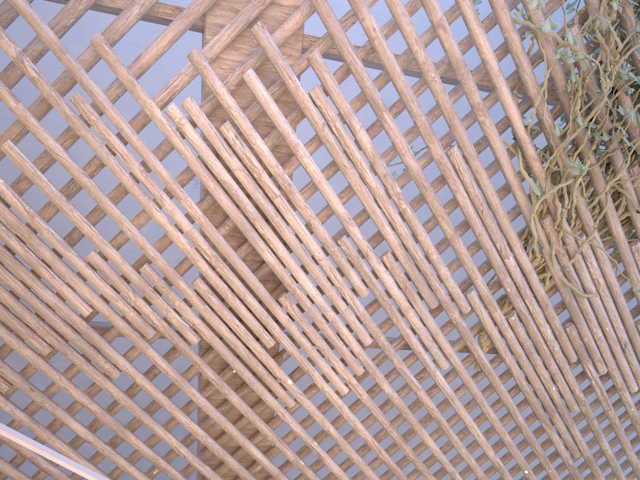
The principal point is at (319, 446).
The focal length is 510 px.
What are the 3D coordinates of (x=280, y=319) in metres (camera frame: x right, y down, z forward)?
(-0.12, -0.38, 1.53)

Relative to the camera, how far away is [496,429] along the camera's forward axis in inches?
75.3

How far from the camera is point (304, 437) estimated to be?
1.72m

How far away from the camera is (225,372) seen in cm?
162

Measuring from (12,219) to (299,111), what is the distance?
781 mm

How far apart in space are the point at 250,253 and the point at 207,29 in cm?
53

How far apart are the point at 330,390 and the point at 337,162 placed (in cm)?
65

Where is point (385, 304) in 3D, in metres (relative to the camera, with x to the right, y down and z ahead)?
(0.20, -0.44, 1.59)

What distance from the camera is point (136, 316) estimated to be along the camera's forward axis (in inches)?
56.2

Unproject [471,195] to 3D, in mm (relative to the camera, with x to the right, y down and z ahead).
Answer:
(448, -744, 1521)

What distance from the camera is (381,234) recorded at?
152 centimetres

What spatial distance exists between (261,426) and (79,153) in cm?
193

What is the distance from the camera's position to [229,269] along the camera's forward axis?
1.44 metres

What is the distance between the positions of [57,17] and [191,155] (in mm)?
386

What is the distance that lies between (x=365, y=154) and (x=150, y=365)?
2.01 metres

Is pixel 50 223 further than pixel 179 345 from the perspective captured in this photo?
Yes

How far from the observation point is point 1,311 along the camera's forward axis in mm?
1335

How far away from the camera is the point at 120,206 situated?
8.75 feet

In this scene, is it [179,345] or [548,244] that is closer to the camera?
[179,345]

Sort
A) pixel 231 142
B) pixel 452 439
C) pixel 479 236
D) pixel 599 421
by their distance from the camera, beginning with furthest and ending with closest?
1. pixel 599 421
2. pixel 452 439
3. pixel 479 236
4. pixel 231 142

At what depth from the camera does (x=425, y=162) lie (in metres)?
1.50

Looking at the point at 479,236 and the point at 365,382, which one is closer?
the point at 479,236

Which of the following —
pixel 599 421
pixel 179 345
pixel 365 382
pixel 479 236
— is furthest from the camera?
pixel 365 382
